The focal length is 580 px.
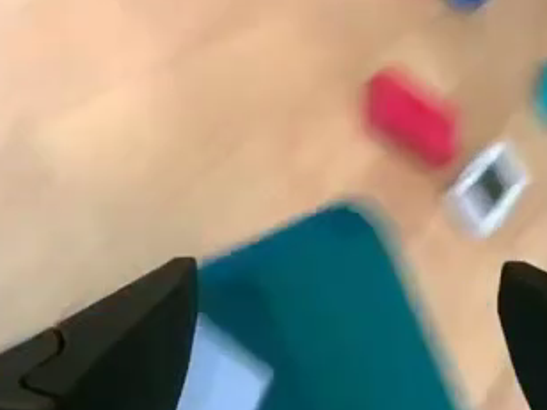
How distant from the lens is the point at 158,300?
0.087m

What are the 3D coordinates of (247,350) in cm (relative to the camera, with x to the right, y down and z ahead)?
(-1.0, 5.9, 23.7)

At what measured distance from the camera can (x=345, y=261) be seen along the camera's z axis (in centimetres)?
21.6

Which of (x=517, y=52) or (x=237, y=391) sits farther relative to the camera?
(x=517, y=52)

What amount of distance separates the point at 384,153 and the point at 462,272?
86mm

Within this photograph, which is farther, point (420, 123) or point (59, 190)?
point (420, 123)

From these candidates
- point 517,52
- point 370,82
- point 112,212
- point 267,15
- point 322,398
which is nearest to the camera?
point 112,212

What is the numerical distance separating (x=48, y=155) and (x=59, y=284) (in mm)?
48

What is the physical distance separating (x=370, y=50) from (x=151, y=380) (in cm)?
29.7

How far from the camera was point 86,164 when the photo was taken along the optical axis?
21.9 centimetres

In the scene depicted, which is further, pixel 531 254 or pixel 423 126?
pixel 531 254

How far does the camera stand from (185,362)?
0.327ft

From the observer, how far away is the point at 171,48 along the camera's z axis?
0.845 ft

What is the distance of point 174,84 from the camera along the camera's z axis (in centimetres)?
25.3

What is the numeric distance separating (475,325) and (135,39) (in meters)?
0.242

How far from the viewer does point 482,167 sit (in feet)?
1.179

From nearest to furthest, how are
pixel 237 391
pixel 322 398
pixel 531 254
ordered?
pixel 237 391 → pixel 322 398 → pixel 531 254

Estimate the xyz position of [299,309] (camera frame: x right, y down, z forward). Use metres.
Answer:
(0.011, 0.044, 0.242)

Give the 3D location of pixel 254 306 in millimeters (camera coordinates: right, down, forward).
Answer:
(-8, 43, 245)

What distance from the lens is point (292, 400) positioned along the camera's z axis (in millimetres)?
242

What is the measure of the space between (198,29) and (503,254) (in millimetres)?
241

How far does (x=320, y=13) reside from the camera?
1.074ft

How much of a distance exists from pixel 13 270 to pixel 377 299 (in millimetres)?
127
